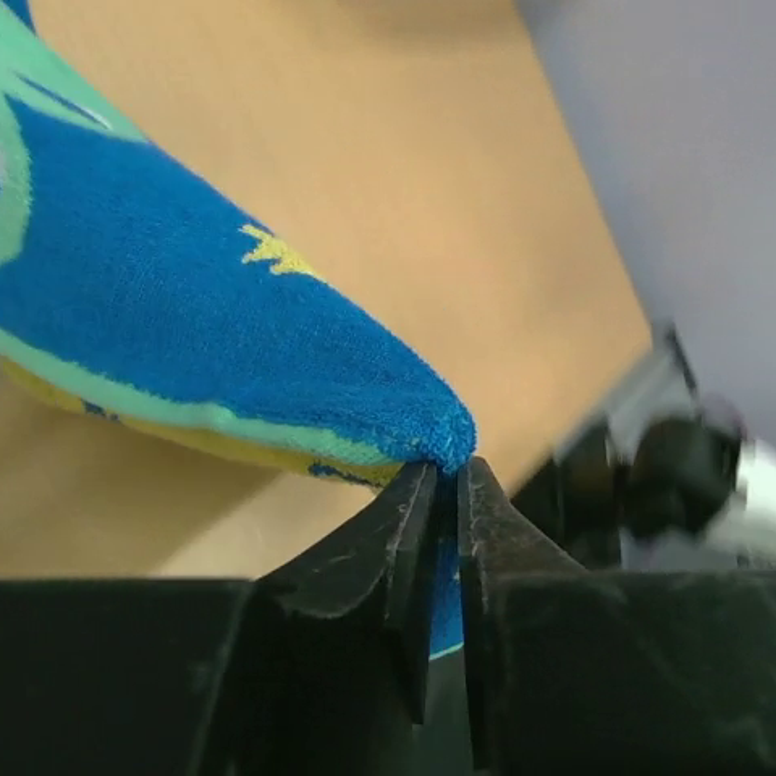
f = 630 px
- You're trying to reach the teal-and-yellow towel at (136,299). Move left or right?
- Left
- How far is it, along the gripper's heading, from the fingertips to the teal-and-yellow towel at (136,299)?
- About 1.9 in
